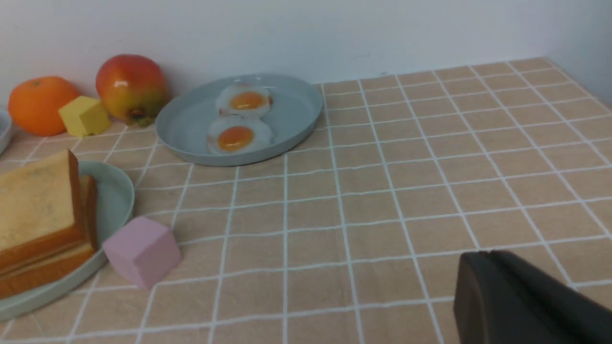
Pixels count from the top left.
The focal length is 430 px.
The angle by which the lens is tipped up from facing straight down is 53 degrees.
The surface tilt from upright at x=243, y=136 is 81 degrees.
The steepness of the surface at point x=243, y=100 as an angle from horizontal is 6 degrees.
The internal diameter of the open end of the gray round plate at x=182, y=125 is 175mm.
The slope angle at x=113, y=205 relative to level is 13 degrees.
